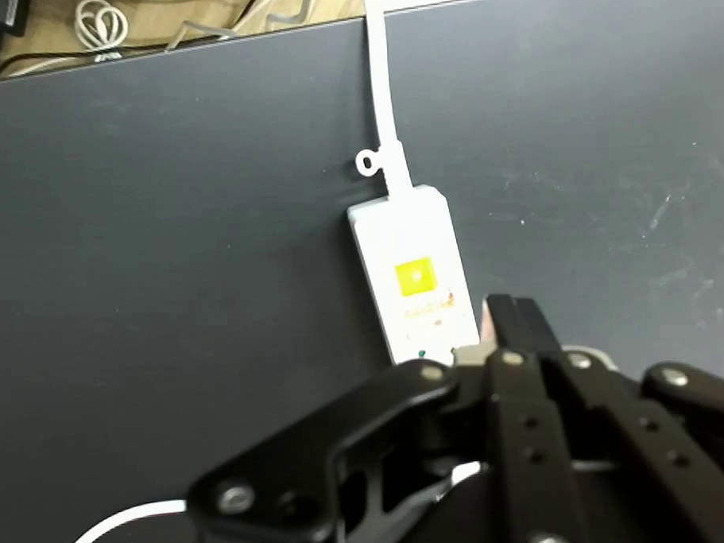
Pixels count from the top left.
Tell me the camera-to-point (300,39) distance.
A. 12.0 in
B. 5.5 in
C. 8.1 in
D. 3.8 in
A. 12.0 in
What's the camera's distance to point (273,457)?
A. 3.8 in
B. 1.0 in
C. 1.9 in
A. 3.8 in
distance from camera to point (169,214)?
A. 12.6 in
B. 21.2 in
A. 12.6 in
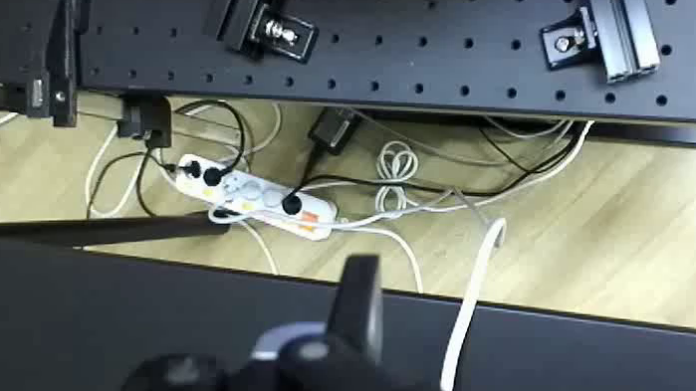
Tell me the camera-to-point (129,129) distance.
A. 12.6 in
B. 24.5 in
B. 24.5 in
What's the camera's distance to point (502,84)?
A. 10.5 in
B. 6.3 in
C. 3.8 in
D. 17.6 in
D. 17.6 in
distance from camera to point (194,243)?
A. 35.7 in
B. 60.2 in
B. 60.2 in
